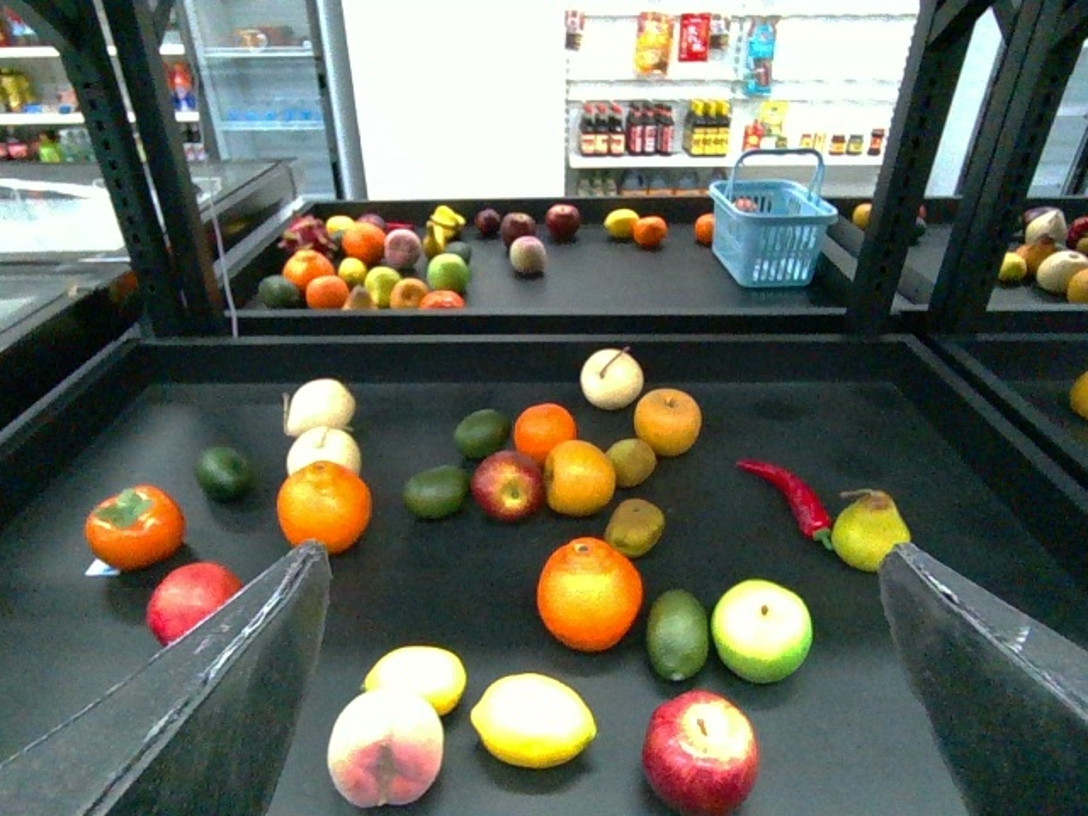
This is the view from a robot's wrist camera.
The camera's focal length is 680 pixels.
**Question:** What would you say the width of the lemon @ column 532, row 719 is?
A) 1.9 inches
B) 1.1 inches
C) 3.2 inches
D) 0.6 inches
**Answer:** C)

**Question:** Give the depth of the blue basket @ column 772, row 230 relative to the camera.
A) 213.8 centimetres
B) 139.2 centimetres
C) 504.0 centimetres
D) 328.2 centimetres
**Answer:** B)

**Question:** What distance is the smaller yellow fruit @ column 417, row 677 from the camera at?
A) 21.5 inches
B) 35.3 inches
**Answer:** A)

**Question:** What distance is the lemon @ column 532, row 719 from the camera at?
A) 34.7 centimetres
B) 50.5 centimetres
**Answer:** B)

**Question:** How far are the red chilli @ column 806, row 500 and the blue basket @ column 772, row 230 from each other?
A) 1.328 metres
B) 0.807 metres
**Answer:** B)

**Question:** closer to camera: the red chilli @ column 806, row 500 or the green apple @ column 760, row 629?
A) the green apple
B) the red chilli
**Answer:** A)

